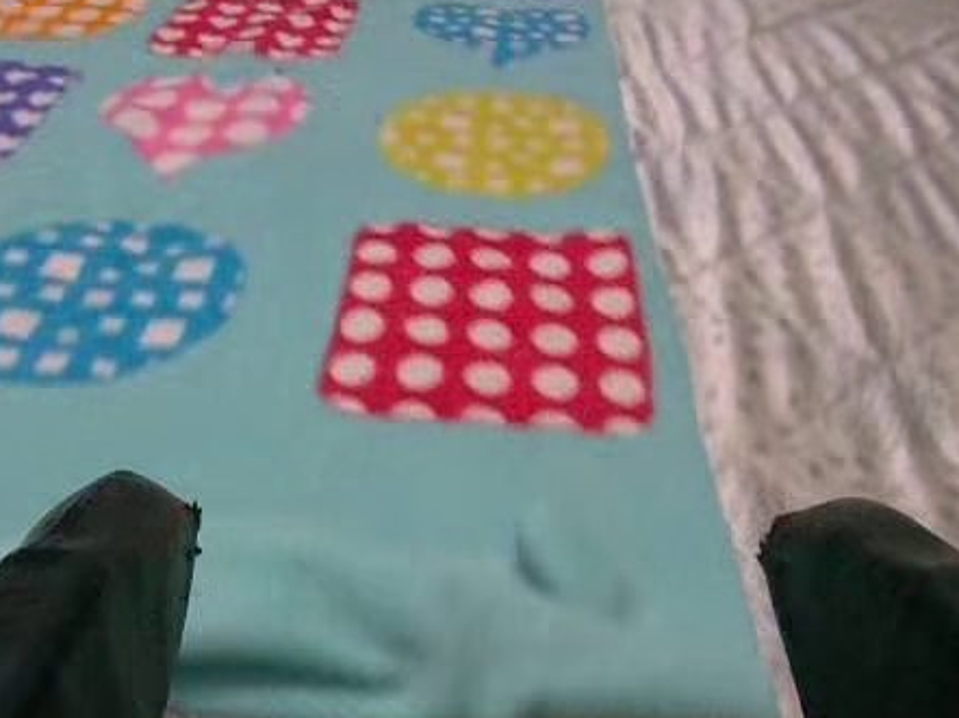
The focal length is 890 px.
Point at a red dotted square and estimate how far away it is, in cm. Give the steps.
Pixel: (465, 324)
Opposite edges: (337, 322), (645, 333)
Size in pixels = √((645 - 337)² + (333 - 322)²) = 308 px
True size ≈ 13.4 cm
Depth = focal length · true size / size in pixels = 890 · 13.4 / 308 = 38.7 cm
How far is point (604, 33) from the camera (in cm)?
64.4
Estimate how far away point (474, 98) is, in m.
0.548
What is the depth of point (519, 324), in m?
0.387
